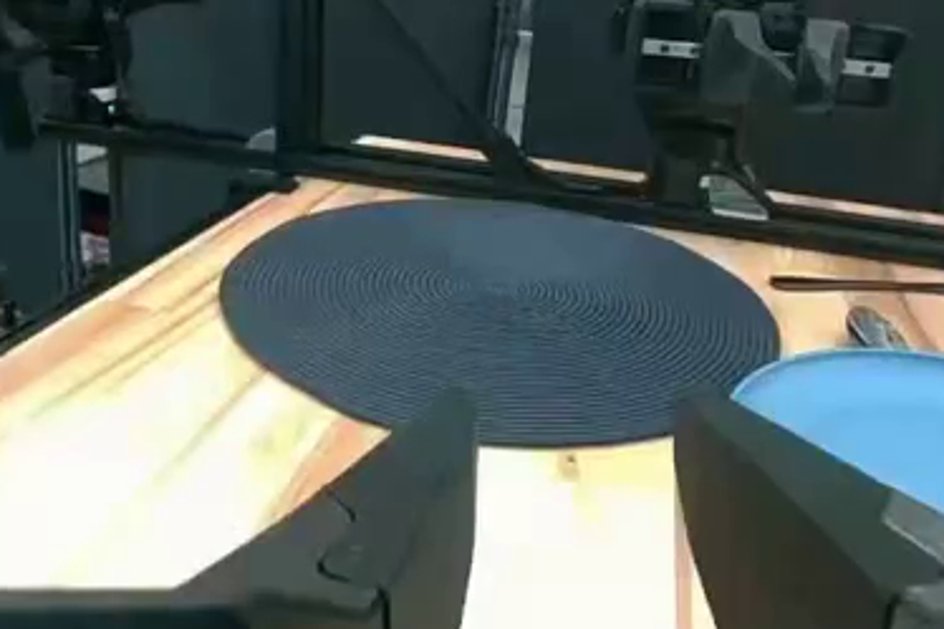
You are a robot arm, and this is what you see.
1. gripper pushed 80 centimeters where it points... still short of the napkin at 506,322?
no
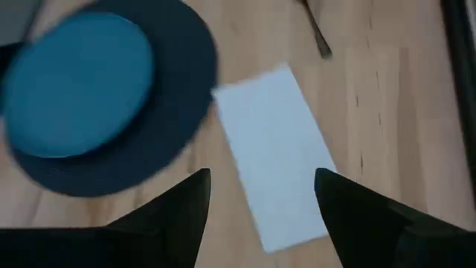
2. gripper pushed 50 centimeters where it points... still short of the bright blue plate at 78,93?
no
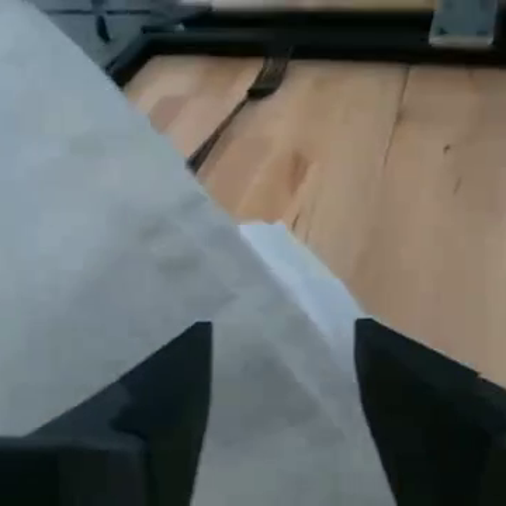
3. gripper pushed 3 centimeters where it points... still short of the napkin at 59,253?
no
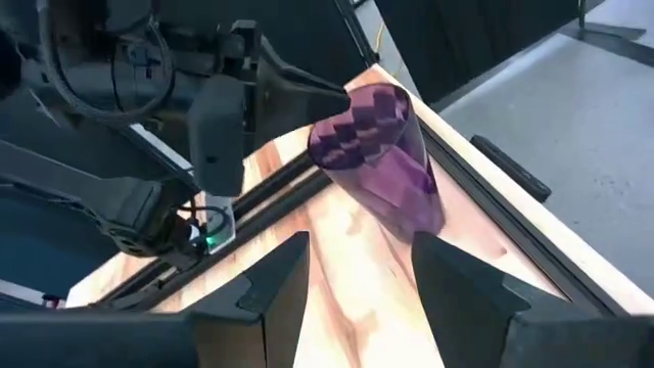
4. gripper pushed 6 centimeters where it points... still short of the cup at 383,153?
yes
